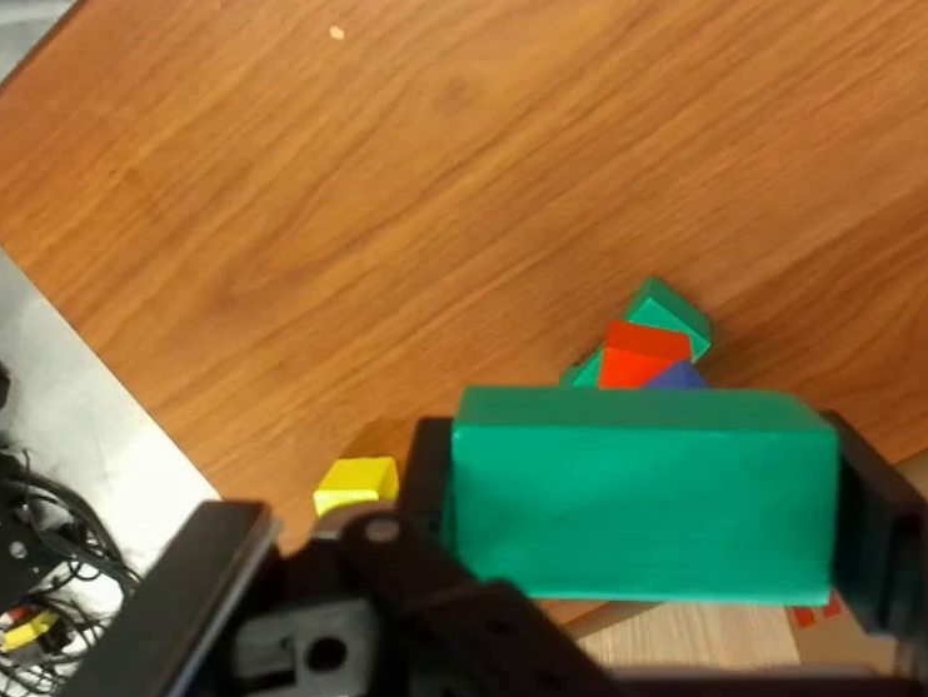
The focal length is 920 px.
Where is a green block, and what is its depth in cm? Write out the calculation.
Pixel: (659, 308)
Endpoints: (635, 295), (711, 342)
Size in the image = sqrt((711 - 635)**2 + (342 - 295)**2) = 89 px
Physical size ~ 3.4 cm
Distance from the camera = focal length * physical size / size in the image = 920 * 3.4 / 89 = 35.1 cm
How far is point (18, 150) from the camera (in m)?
0.398
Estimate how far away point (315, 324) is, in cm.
40.4
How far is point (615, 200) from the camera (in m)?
0.356
